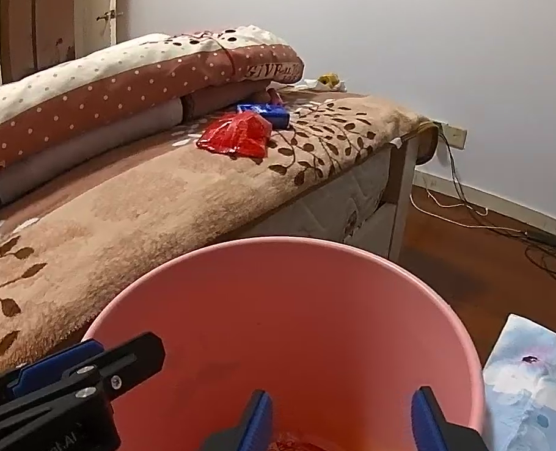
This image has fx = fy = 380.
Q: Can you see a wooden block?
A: no
Q: Where in the image can you see a packet?
A: column 233, row 135
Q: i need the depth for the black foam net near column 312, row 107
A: I don't see the black foam net anywhere in the frame.
Q: Point to a bed.
A: column 104, row 220
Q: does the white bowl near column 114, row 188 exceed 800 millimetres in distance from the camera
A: The camera can't see the white bowl from here.
